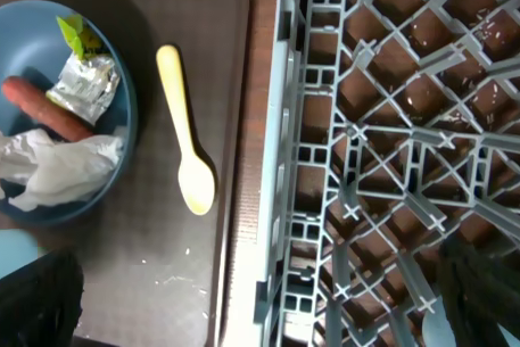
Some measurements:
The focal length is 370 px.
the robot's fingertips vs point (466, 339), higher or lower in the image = Higher
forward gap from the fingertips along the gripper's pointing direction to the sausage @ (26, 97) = 26.5cm
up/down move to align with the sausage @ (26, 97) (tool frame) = 3.8cm down
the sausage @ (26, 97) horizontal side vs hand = Left
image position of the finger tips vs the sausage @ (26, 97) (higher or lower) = Lower
